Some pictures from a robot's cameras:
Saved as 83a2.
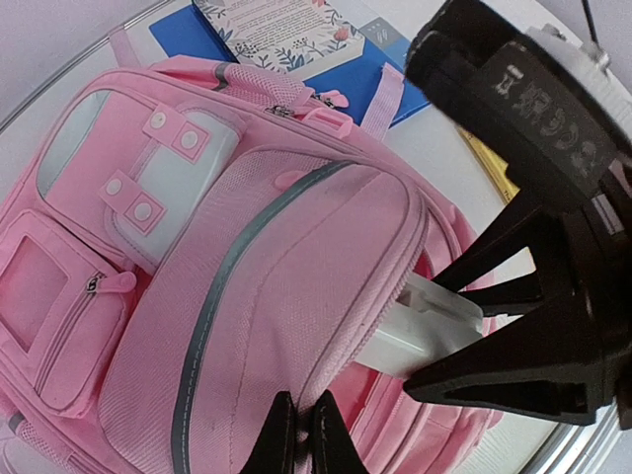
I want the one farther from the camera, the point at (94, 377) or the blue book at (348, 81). the blue book at (348, 81)
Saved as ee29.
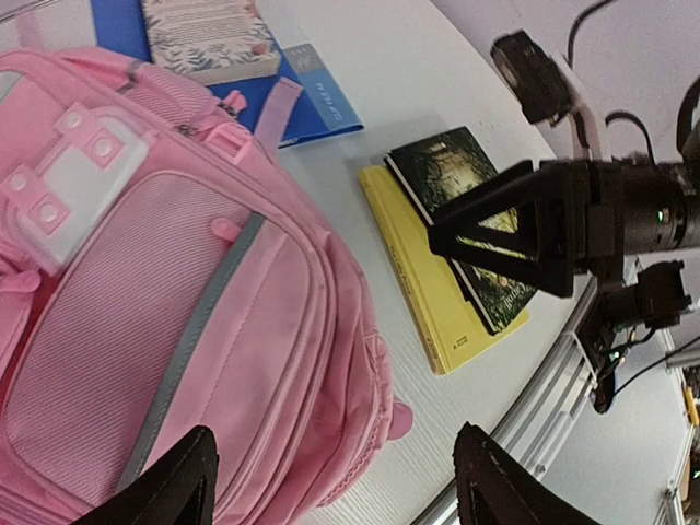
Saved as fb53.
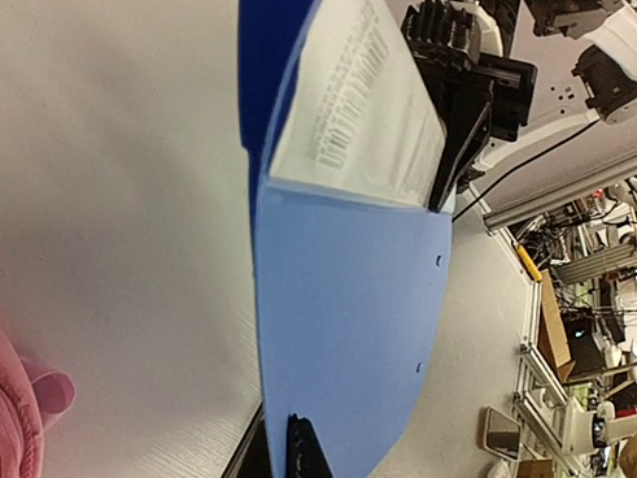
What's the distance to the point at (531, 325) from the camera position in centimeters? 96.2 cm
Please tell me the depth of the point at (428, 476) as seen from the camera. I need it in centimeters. 58.2 cm
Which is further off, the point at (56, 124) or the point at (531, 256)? the point at (531, 256)
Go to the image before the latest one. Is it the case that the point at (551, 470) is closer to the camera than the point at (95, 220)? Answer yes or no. no
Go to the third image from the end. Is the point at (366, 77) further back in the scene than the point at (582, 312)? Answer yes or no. yes
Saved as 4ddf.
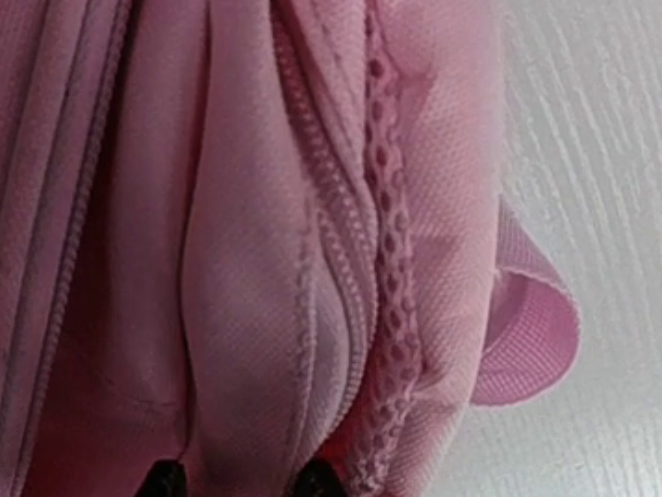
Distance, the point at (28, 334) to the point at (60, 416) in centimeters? 1.8 cm
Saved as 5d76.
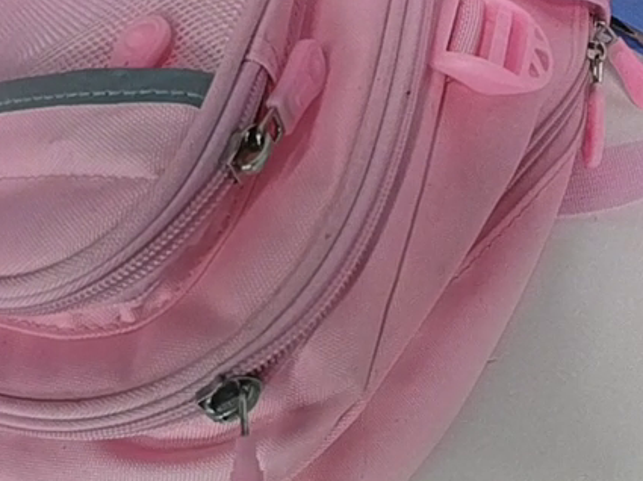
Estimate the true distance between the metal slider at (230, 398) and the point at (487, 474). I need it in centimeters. 10.4 cm
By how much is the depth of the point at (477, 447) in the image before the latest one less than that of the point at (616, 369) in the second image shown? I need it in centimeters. 28.8 cm
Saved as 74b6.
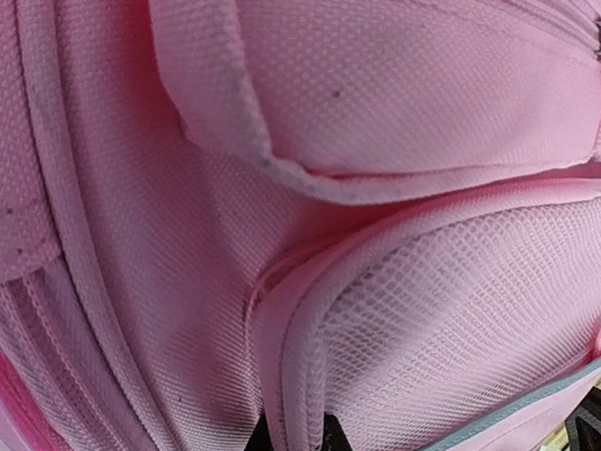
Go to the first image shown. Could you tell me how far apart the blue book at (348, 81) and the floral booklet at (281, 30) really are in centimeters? 9.6 cm
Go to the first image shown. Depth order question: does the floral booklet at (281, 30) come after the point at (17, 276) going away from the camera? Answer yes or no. yes
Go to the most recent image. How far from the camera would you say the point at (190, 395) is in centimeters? 9.8 cm
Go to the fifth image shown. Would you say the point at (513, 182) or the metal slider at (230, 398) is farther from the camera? the point at (513, 182)
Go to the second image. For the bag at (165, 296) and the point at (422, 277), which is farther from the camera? the point at (422, 277)
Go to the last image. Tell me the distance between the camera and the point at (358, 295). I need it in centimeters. 8.8 cm
